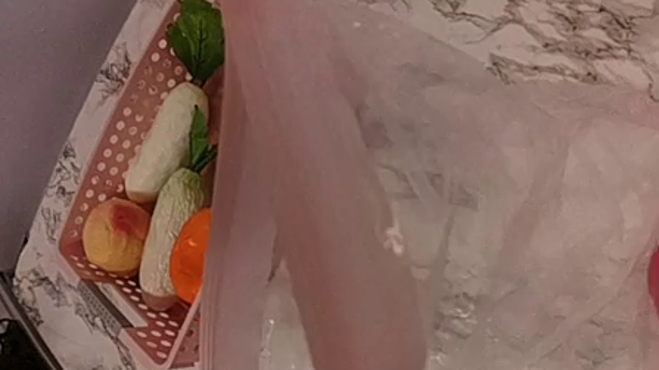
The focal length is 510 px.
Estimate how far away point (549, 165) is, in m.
0.312
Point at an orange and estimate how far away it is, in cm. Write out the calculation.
Location: (187, 260)
Edges: (182, 300), (194, 214)
Size in pixels = √((194 - 182)² + (300 - 214)²) = 87 px
Physical size ≈ 7.0 cm
Depth = focal length × physical size / size in pixels = 510 × 7.0 / 87 = 41.0 cm
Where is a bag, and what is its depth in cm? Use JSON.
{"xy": [525, 286], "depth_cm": 30.7}
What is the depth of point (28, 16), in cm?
56.2
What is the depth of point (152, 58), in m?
0.451
